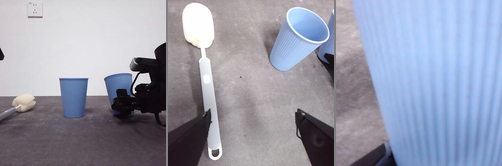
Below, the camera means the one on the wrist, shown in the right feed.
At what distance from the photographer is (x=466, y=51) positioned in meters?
0.064

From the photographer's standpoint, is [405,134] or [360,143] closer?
[405,134]

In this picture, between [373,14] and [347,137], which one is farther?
[347,137]

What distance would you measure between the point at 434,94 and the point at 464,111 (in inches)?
0.43

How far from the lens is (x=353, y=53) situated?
0.272m

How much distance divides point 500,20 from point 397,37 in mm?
27

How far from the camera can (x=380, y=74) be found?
3.22 inches

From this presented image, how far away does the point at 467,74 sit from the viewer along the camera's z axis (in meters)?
0.068

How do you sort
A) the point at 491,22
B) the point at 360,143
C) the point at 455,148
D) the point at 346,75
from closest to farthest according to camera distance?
the point at 491,22, the point at 455,148, the point at 360,143, the point at 346,75

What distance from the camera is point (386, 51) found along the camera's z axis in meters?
0.074

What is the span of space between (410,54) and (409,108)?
0.019 metres

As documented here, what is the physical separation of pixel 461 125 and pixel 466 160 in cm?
1.7

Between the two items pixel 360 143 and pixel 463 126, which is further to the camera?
pixel 360 143

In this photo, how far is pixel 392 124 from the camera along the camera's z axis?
0.092 meters

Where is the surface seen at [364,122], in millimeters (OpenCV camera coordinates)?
(-40, 29, 189)

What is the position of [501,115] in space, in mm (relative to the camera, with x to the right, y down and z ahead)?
(27, 11, 77)

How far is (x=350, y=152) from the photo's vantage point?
16.9cm

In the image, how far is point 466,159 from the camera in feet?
0.279

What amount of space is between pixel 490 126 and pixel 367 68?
0.186 metres

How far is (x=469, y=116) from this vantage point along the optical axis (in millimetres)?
75

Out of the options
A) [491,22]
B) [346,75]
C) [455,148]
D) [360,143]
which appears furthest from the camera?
[346,75]

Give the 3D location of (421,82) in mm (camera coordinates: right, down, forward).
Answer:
(1, 0, 72)
